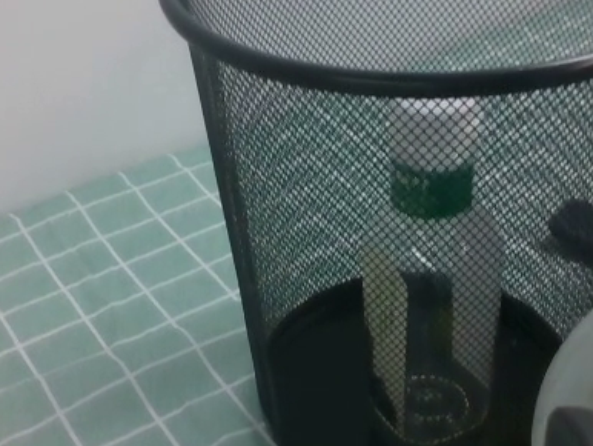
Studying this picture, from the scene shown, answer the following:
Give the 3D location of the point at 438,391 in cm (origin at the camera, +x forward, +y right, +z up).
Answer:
(46.1, 7.1, -8.4)

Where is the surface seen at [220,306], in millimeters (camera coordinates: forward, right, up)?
(626, -52, -57)

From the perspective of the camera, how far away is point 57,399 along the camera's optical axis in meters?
0.57

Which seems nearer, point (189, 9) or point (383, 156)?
point (383, 156)

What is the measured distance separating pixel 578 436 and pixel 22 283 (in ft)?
1.99

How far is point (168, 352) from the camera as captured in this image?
593mm

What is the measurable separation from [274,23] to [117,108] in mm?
303

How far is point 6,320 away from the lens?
63.2cm

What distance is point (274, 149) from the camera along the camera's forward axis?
15.09 inches

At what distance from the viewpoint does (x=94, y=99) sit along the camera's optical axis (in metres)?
0.73

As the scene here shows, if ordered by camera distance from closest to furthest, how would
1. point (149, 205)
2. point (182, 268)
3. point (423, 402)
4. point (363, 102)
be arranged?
point (363, 102), point (423, 402), point (182, 268), point (149, 205)

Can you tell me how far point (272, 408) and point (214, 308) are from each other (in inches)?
4.74

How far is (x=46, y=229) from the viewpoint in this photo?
2.346 ft

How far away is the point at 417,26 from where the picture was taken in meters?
0.51

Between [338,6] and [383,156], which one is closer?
[383,156]

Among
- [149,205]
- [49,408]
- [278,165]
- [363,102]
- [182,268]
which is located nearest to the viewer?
[363,102]

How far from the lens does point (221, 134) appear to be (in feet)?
1.31

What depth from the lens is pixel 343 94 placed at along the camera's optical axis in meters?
0.33

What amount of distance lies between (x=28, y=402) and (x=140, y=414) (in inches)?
2.94

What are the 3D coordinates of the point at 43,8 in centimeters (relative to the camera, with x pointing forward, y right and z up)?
(67.3, -18.1, 15.3)

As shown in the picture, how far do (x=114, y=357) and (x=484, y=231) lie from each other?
297 mm

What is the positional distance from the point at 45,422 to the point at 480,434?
0.26m

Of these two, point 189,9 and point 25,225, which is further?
point 25,225
